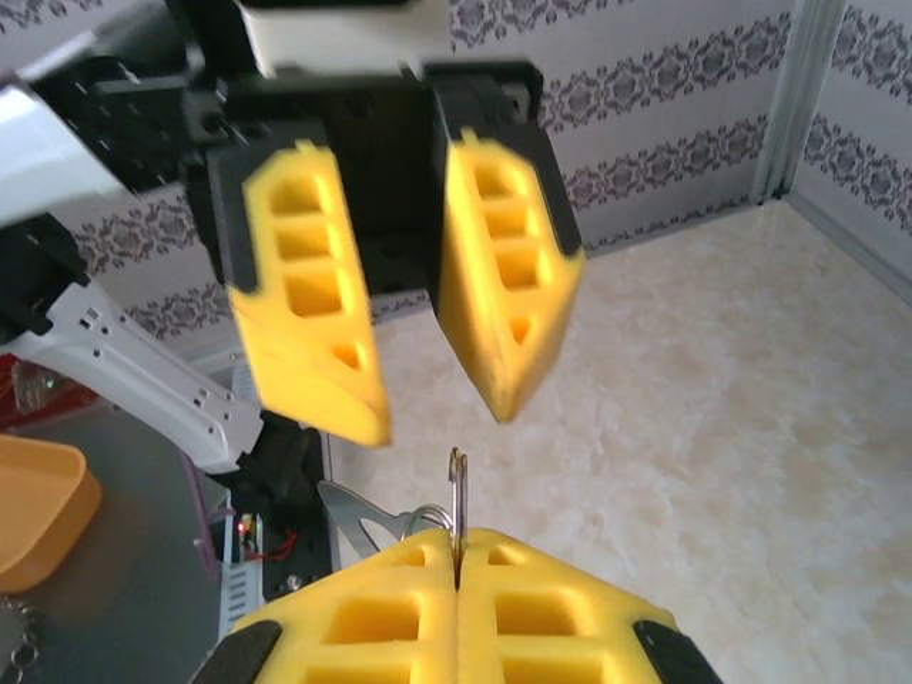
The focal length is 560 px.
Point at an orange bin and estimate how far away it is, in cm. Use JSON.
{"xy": [49, 488], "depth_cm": 69.4}
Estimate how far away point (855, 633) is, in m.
0.453
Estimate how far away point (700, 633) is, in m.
0.474
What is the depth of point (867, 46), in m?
0.657
